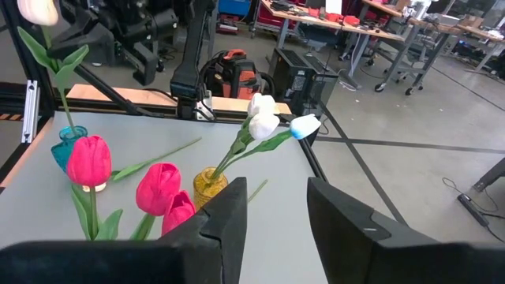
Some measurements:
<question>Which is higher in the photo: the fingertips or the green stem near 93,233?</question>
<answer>In the photo, the fingertips appear higher than the green stem near 93,233.</answer>
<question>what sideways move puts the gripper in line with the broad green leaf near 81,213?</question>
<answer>17.3 centimeters to the left, approximately.</answer>
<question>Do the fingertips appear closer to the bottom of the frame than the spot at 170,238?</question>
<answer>No.</answer>
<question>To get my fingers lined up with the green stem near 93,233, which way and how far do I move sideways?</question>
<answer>Just about 16.3 centimeters to the left.</answer>
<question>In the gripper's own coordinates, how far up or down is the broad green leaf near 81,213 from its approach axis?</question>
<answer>That's 9.0 centimeters down, gripper frame.</answer>
